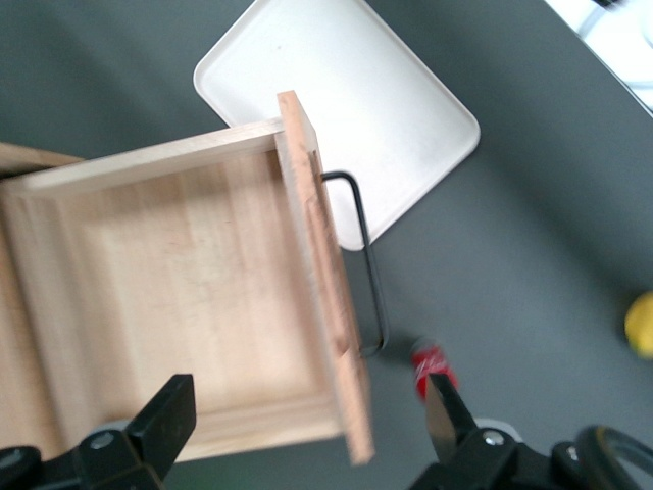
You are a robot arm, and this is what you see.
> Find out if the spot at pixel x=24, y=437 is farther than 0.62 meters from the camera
no
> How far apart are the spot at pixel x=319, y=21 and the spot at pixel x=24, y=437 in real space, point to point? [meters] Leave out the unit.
0.60
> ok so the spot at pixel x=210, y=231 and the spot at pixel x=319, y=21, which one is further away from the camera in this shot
spot at pixel x=319, y=21
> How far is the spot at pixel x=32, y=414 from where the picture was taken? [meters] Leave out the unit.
0.31
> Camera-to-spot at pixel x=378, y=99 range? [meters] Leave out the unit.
0.59
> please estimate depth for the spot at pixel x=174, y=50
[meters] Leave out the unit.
0.61
